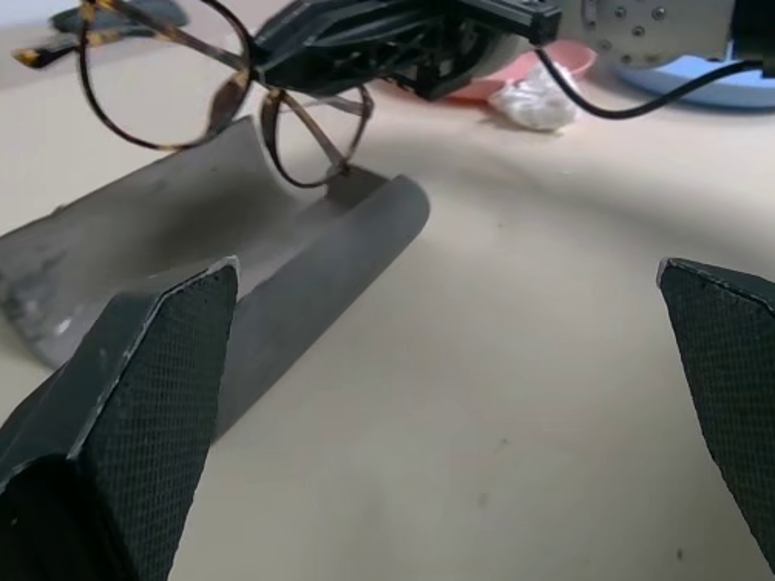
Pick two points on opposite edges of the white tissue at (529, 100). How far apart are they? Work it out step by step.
True span: about 4.6 cm
Endpoints: (514, 82), (554, 131)
Span in pixels = sqrt((554 - 514)^2 + (131 - 82)^2) = 63 px
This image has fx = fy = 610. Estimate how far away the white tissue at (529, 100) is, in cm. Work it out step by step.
Distance = focal length * true span / span in pixels = 610 * 4.6 / 63 = 44.5 cm
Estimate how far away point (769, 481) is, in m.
0.073
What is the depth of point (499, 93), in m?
0.447
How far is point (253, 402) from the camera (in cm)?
21.1
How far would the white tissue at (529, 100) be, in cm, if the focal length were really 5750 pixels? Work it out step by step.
Distance = focal length * true span / span in pixels = 5750 * 4.6 / 63 = 419.8 cm
